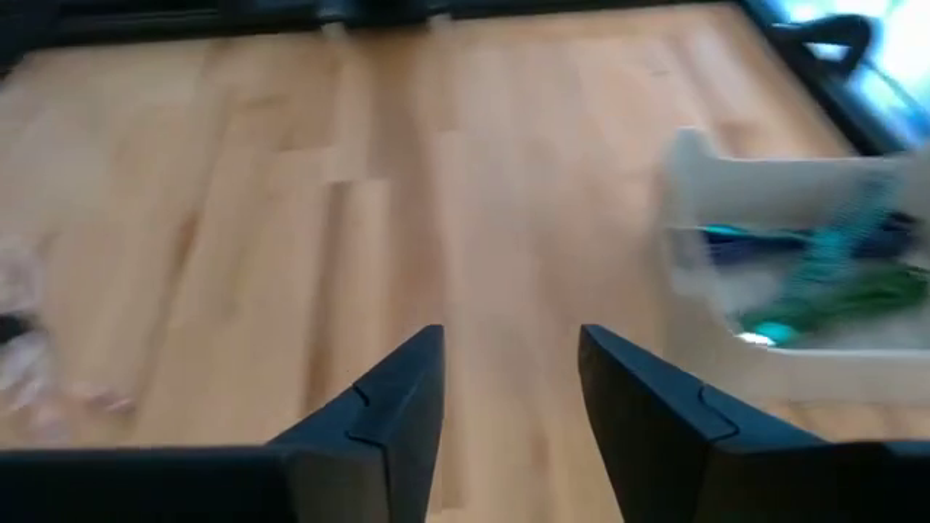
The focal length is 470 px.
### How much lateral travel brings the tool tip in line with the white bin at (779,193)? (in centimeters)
right: 18.5cm

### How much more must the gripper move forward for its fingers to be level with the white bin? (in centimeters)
20.2cm

